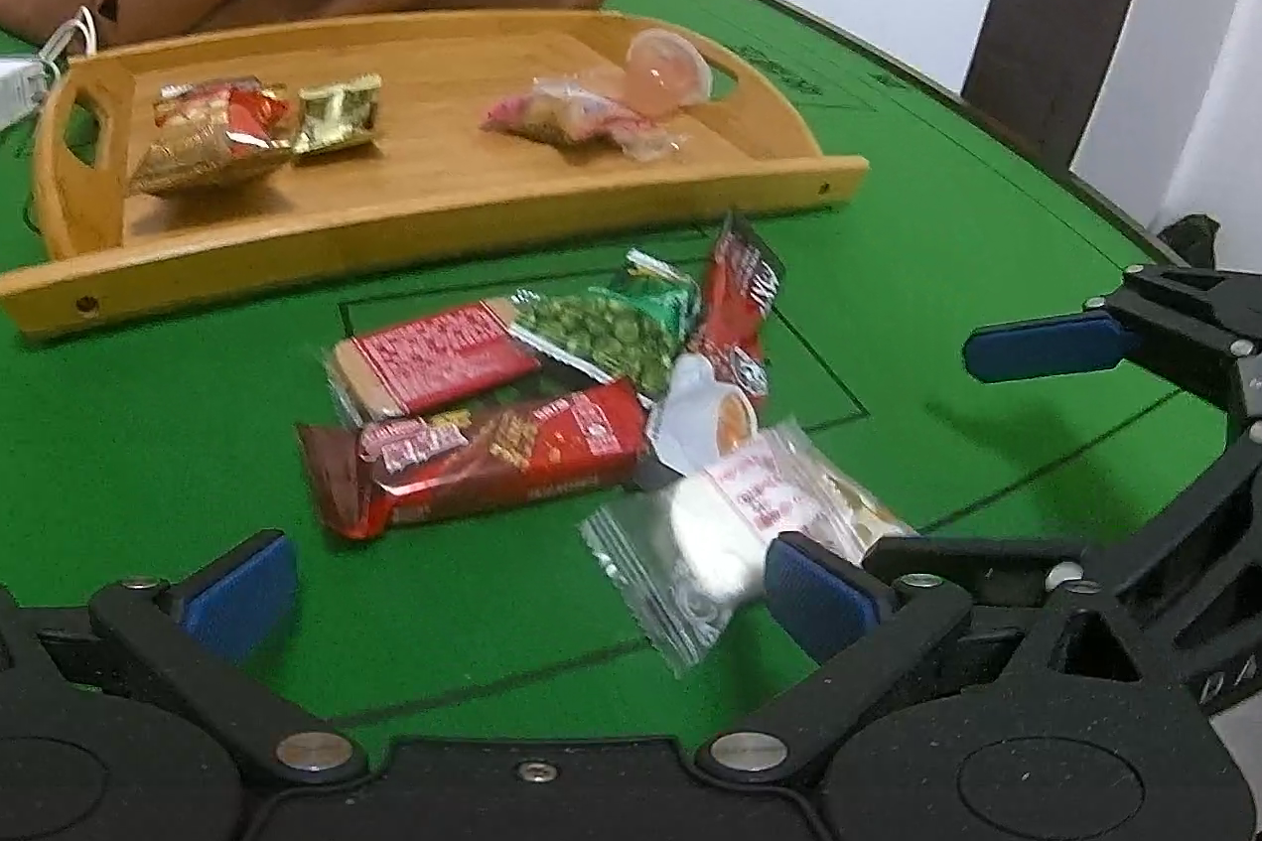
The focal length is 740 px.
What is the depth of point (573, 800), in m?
0.055
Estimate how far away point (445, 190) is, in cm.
30.2
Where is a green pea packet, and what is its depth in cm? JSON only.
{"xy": [631, 325], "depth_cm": 22.1}
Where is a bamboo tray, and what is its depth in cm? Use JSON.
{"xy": [449, 56], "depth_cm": 43.4}
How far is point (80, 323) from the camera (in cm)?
21.5
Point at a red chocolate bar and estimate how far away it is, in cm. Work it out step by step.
Location: (454, 464)
Opposite edges: (310, 485), (642, 438)
Size in the image = √((642 - 310)² + (485 - 438)²) = 335 px
Real size ≈ 8.8 cm
Depth = focal length · real size / size in the image = 740 · 8.8 / 335 = 19.4 cm
